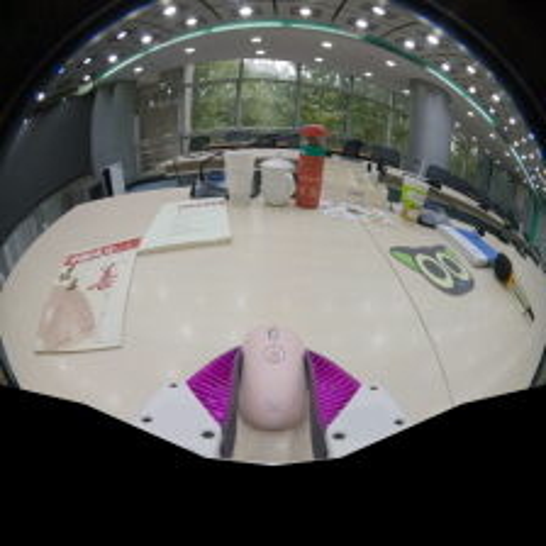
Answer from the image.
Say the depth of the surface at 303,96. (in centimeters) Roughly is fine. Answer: Measured from the camera, the surface at 303,96 is 376 cm away.
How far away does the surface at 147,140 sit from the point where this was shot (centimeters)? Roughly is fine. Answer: The depth at the surface at 147,140 is 386 cm.
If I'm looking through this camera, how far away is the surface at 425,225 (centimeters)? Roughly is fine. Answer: The surface at 425,225 lies at roughly 53 cm from the camera.
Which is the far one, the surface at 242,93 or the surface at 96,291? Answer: Comparing how far the surface at 242,93 and the surface at 96,291 are from the camera, the farther is the surface at 242,93.
